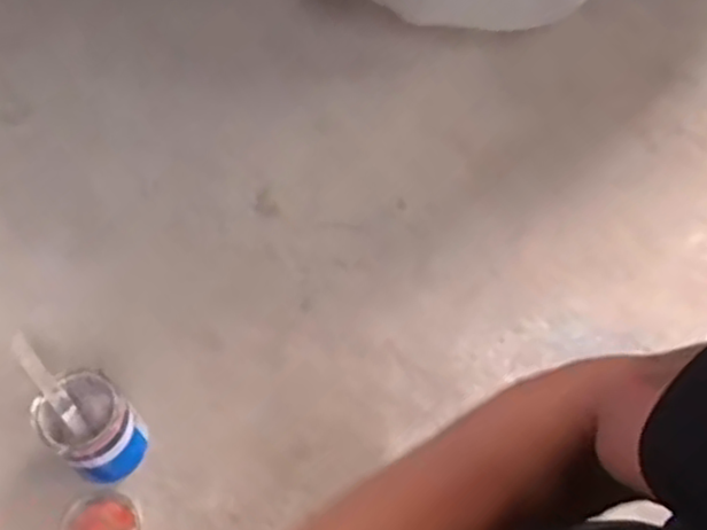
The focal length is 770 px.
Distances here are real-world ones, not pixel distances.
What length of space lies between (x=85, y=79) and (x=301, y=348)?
102.3 cm

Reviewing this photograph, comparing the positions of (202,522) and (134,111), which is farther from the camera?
(134,111)

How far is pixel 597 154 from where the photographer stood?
1.835 m

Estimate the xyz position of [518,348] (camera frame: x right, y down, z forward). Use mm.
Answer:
(337, 170, 1596)

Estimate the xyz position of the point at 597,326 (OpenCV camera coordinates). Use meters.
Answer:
(0.505, 0.127, 1.625)

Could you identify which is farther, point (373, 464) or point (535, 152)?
point (535, 152)

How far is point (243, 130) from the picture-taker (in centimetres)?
194.9

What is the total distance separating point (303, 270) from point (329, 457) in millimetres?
451

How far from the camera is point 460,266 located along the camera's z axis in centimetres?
170.6

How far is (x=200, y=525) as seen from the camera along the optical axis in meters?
1.453

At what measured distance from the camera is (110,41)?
7.113ft

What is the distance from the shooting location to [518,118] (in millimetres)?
1877

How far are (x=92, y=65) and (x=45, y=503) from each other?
3.917ft

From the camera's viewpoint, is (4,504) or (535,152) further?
(535,152)

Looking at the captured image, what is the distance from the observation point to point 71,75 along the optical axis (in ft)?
6.790

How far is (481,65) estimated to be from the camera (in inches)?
72.61

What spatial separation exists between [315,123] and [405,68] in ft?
0.864

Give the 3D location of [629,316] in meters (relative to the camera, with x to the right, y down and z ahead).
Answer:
(0.559, 0.103, 1.589)

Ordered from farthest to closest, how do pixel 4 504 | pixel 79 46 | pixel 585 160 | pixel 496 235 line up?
1. pixel 79 46
2. pixel 585 160
3. pixel 496 235
4. pixel 4 504

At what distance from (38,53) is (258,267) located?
3.277 ft

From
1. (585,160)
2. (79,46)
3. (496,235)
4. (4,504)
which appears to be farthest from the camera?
(79,46)

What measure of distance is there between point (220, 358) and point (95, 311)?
48.3cm

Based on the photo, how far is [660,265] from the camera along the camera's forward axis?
1665 mm
